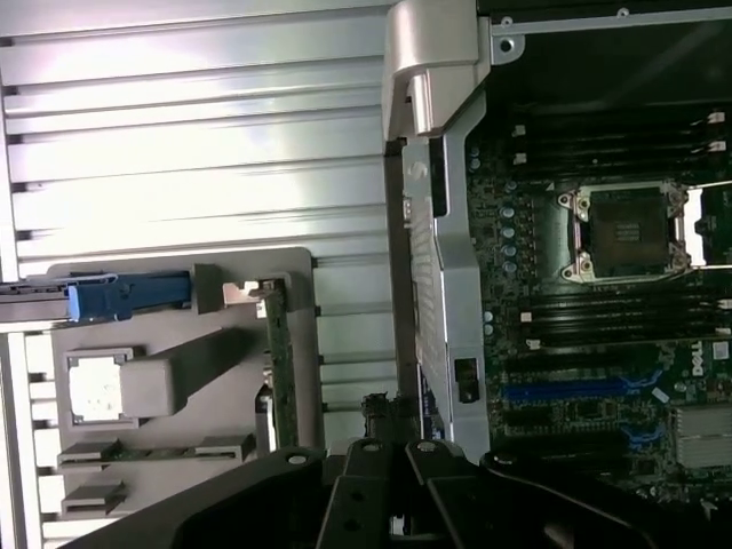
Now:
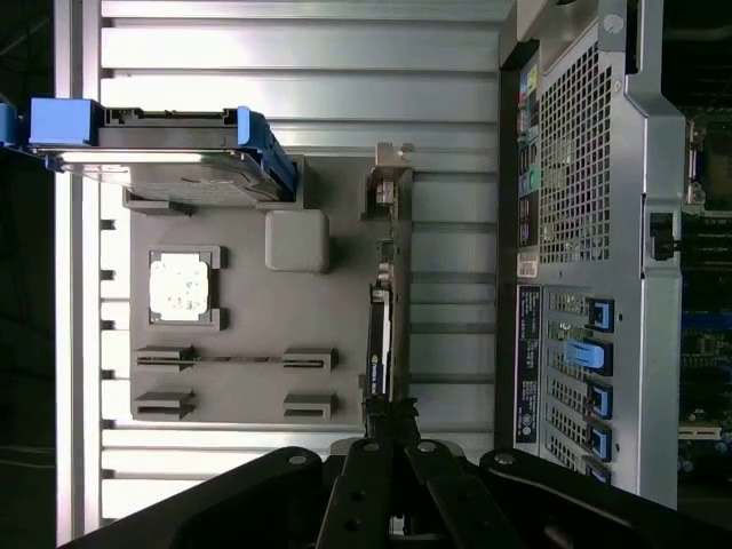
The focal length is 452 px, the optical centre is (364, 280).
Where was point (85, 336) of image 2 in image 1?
[19, 436]
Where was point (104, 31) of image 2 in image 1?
[12, 148]
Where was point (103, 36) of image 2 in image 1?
[12, 153]
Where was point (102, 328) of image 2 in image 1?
[35, 428]
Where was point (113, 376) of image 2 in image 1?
[51, 472]
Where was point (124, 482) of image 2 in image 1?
out of view
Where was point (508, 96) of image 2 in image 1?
[394, 182]
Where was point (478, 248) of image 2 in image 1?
[382, 327]
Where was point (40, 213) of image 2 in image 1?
hidden
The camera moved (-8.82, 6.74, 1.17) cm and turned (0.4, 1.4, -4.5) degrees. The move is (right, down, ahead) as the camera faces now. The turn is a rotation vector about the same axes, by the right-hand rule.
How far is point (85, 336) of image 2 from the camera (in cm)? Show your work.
In image 1: (19, 436)
Lens distortion: small
With the camera's turn undone = (19, 436) rotated by (-0.4, -1.4, 4.5) degrees = (-11, 414)
Parallax in x = -11 - 85 = -96 px
Pixels from centre = -11 - 364 = -375 px
Depth = (focal length * move right - pixels from centre * move ahead) / parallax = (452 * (-8.82) - (-375) * 1.17) / (-96) = (-3986.64 - (-438.75)) / (-96) = -3547.89 / (-96) = 37.0 cm
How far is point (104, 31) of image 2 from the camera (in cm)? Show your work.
In image 1: (12, 148)
Lens distortion: small
With the camera's turn undone = (12, 148) rotated by (-0.4, -1.4, 4.5) degrees = (6, 121)
Parallax in x = 6 - 104 = -98 px
Pixels from centre = 6 - 364 = -358 px
Depth = (focal length * move right - pixels from centre * move ahead) / parallax = (452 * (-8.82) - (-358) * 1.17) / (-98) = (-3986.64 - (-418.86)) / (-98) = -3567.78 / (-98) = 36.4 cm
